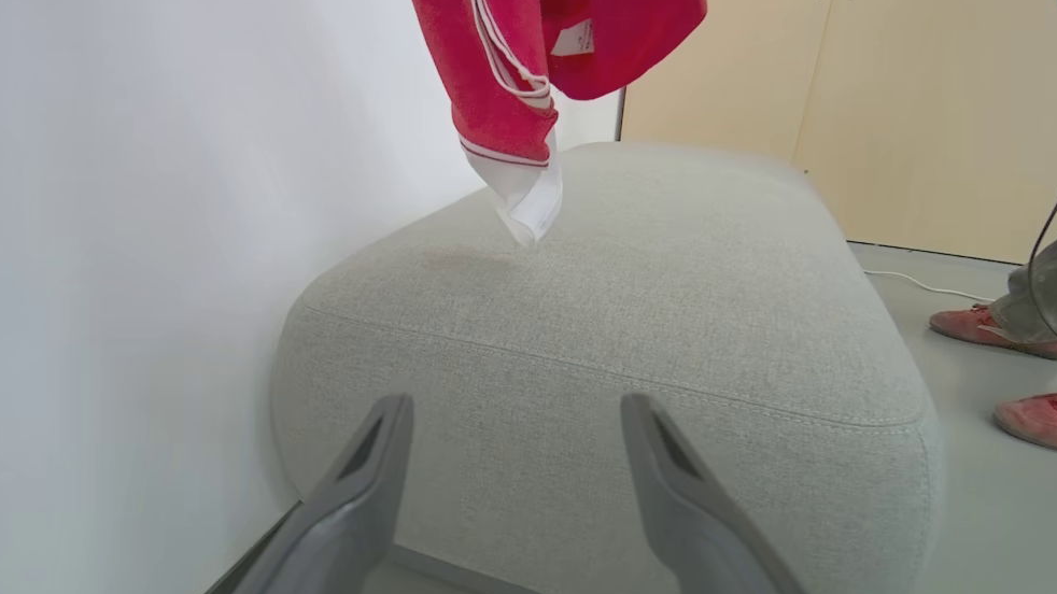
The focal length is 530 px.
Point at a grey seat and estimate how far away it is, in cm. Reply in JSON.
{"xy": [647, 317], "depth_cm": 39.6}
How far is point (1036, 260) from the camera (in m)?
1.028
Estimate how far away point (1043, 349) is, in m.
1.065
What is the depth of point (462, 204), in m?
0.658
